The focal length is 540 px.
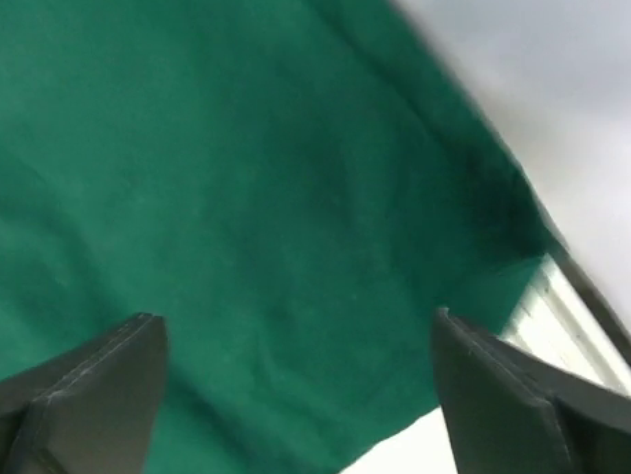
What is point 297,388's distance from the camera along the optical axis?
0.871 feet

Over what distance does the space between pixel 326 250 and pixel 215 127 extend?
7.7 cm

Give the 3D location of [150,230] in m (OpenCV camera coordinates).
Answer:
(-0.075, -0.003, 0.245)

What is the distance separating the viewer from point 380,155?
0.260 metres

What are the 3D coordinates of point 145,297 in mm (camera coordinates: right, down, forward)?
(-79, 28, 248)

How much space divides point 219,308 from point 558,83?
194 millimetres

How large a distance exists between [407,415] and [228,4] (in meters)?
0.216

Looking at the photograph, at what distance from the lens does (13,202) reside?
233 mm

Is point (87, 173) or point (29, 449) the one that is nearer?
point (29, 449)

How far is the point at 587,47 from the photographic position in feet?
0.836

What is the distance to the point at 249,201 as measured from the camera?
0.826ft

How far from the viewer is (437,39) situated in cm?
25.5

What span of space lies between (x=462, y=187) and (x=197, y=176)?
0.128 metres

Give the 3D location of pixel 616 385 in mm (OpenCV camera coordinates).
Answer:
(165, 81, 297)

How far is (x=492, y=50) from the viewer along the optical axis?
261 millimetres

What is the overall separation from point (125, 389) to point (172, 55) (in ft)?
0.560

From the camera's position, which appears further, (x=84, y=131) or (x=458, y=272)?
(x=458, y=272)

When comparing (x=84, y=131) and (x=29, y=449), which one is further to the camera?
(x=84, y=131)

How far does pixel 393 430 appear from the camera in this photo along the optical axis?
276 millimetres

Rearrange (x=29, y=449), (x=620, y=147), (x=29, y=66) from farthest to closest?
(x=620, y=147), (x=29, y=66), (x=29, y=449)

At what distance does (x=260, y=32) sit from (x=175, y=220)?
0.306 feet

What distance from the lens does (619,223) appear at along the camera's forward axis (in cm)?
27.7

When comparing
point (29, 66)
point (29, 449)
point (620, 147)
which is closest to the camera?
point (29, 449)
